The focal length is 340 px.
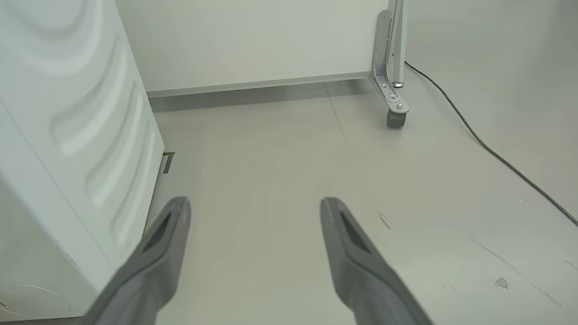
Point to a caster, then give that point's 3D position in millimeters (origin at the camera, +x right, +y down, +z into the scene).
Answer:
(394,117), at (262, -114, 924)

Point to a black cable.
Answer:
(518, 172)

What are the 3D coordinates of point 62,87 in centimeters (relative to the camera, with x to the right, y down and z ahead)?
(-30.1, -10.1, 41.6)

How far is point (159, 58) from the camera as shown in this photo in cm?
92.0

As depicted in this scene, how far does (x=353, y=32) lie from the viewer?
96.2 cm

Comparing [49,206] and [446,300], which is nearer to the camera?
[49,206]

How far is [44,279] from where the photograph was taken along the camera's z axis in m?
0.404

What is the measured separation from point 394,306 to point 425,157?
84.8 cm

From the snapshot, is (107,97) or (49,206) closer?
(49,206)

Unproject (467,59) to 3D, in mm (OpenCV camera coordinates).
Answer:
(602, -350, 1285)

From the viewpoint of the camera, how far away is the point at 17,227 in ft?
1.099

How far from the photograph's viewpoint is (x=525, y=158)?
847mm

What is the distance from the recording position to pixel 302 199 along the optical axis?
29.55 inches

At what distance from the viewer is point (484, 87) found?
1122 mm

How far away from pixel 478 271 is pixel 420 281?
0.340 feet

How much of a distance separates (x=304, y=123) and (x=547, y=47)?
38.11 inches

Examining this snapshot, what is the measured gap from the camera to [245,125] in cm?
100.1

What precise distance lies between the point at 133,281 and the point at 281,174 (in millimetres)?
749

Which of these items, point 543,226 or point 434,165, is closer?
point 543,226
